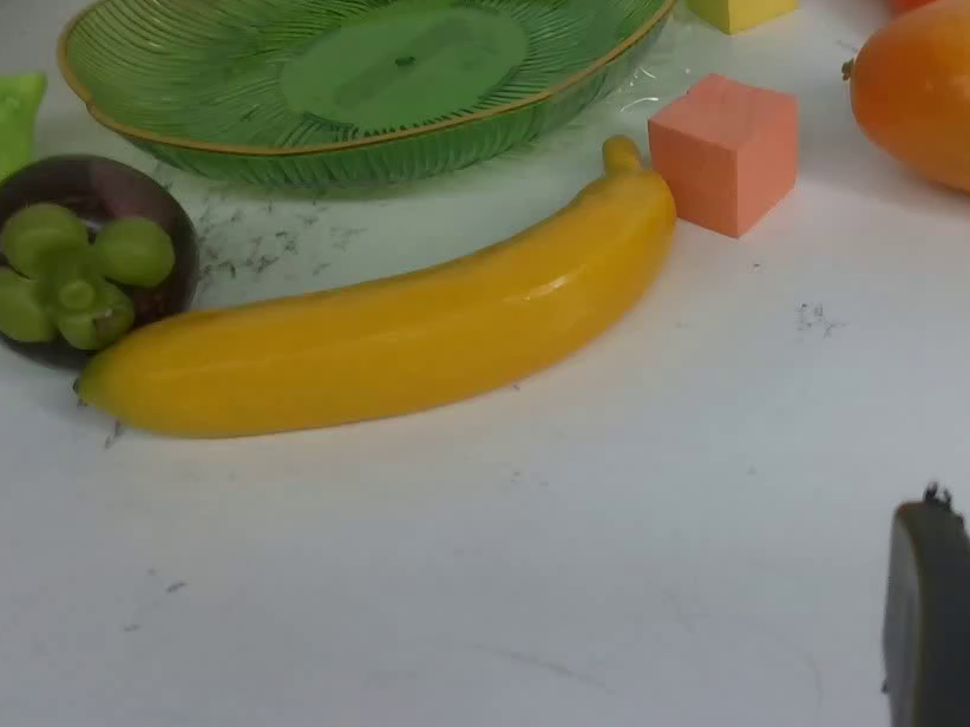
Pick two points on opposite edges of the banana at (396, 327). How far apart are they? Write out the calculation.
Actual size ≈ 16.2 cm
Edge pixels: (143, 430), (676, 215)
Size in the image = √((676 − 143)² + (430 − 215)²) = 575 px
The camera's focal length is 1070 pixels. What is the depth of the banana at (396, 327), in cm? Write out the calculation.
Depth = focal length × actual size / size in the image = 1070 × 16.2 / 575 = 30.1 cm
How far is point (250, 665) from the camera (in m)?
0.25
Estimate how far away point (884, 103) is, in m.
0.33
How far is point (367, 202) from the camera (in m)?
0.38
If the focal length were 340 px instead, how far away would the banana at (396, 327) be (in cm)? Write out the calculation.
Depth = focal length × actual size / size in the image = 340 × 16.2 / 575 = 9.6 cm
